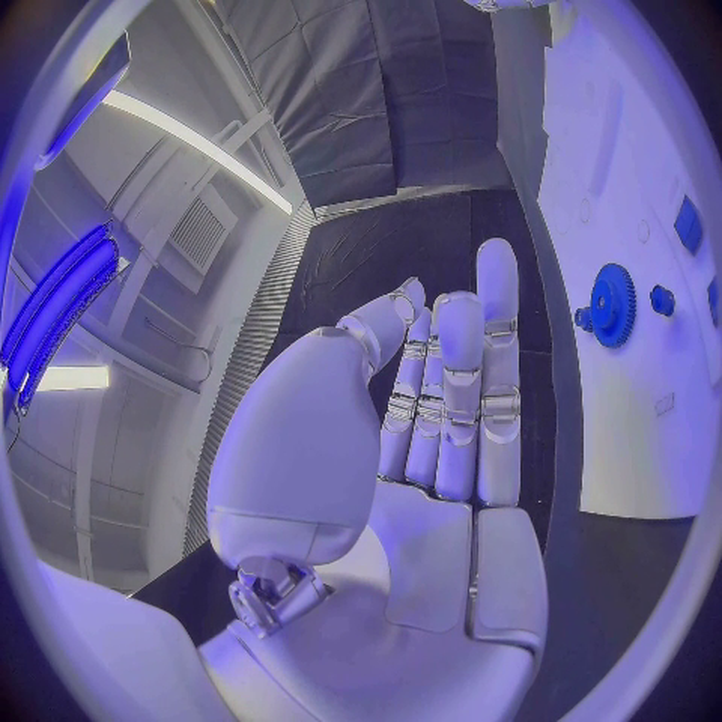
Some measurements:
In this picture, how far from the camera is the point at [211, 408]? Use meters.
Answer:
Somewhere near 1.117 m.
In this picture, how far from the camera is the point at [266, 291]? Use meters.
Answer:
Somewhere near 1.342 m.
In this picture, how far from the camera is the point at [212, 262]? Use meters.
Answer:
Somewhere near 1.504 m.
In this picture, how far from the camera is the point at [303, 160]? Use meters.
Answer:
Somewhere near 1.054 m.
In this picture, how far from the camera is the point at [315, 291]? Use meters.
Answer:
Somewhere near 1.120 m.
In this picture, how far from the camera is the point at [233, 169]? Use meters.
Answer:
Somewhere near 1.047 m.
